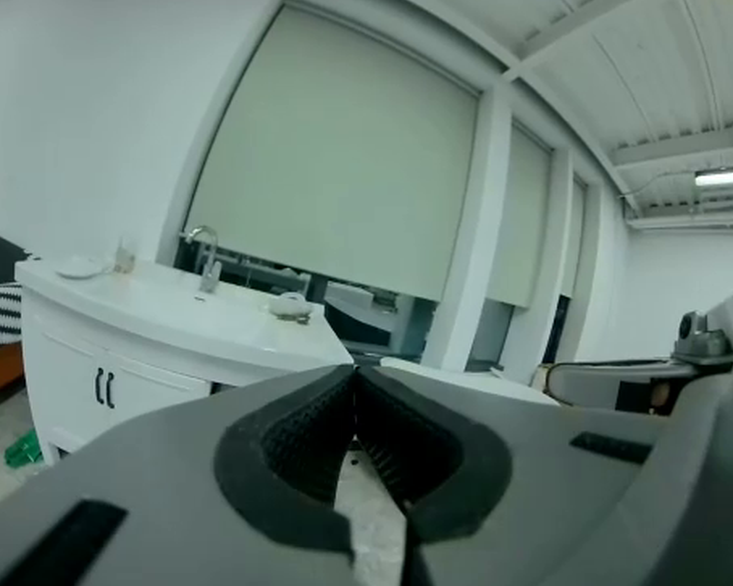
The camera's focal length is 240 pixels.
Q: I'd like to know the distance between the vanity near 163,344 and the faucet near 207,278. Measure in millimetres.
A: 391mm
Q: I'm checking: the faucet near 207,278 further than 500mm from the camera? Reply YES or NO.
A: YES
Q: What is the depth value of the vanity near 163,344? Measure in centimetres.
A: 50cm
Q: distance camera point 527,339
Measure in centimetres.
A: 198cm
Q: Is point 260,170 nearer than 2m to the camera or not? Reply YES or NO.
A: YES
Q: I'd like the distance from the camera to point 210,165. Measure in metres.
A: 0.94m
